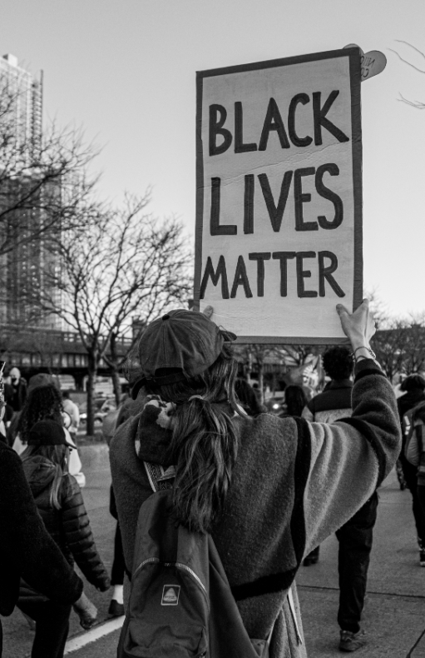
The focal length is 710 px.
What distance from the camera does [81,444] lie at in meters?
18.4

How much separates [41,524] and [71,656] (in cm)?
260

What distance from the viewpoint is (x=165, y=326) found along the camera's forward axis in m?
1.79

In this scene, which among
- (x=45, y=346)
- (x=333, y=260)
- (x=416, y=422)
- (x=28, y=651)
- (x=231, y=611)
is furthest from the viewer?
(x=45, y=346)

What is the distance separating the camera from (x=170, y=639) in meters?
1.50

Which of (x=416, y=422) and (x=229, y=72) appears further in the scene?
(x=416, y=422)

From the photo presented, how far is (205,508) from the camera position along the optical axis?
62.4 inches

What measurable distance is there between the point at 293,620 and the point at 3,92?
15.0 m

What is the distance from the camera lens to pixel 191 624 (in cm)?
150

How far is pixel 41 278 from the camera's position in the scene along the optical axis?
21799 mm

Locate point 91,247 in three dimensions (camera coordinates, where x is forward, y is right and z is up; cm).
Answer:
(2157, -367, 245)

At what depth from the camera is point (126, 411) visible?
7.57 ft

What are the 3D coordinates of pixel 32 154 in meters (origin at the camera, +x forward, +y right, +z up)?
(14.86, -3.76, 3.63)

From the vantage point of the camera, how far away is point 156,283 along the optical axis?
22.2 metres

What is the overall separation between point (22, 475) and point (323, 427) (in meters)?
1.24

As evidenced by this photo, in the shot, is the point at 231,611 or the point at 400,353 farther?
the point at 400,353

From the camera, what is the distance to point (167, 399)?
1.80 m

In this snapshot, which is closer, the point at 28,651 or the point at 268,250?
the point at 268,250

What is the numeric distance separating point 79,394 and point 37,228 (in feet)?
95.0

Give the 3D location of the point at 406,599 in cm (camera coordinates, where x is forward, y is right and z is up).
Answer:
(570, 155, -215)

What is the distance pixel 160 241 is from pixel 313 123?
19661mm

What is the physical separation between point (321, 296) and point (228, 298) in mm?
340

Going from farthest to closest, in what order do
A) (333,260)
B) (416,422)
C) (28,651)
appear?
(416,422), (28,651), (333,260)
